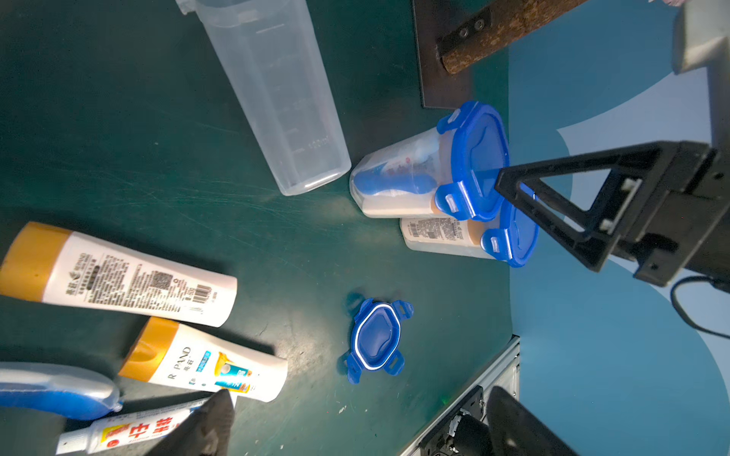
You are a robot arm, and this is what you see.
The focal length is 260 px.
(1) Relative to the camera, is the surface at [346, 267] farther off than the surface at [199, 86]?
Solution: yes
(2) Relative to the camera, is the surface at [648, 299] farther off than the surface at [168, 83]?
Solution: yes
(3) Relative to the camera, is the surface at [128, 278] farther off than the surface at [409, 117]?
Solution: no
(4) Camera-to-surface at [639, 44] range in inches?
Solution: ~16.2 inches
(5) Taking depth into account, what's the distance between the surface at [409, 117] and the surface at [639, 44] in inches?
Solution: ~16.1 inches
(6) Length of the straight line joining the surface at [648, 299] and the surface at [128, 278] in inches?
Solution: ~28.9 inches
